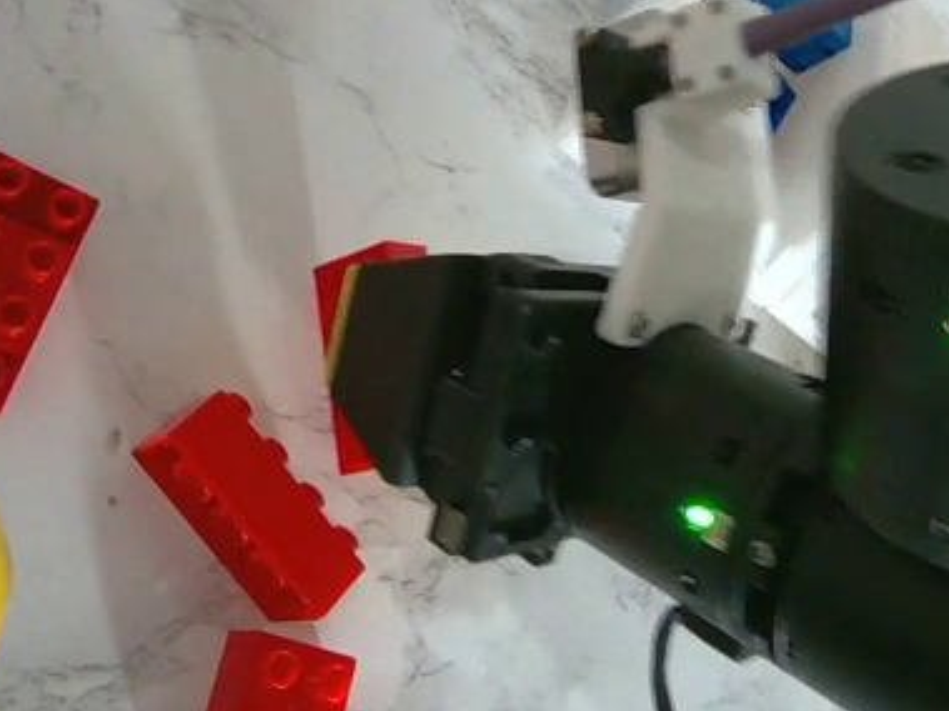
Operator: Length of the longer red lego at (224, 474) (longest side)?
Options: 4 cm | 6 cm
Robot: 6 cm
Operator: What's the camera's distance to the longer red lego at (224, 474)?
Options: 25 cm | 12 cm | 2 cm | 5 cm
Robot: 25 cm
